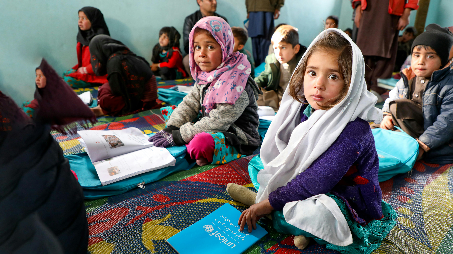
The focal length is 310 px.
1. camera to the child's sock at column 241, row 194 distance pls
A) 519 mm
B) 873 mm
B
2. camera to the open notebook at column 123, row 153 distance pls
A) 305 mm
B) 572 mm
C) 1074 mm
C
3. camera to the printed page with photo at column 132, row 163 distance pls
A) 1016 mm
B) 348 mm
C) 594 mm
A
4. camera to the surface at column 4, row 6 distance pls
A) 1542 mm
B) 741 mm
A
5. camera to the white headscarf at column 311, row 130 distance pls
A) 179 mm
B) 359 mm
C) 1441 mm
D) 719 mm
D
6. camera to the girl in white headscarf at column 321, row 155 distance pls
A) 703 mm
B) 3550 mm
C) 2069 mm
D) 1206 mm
A
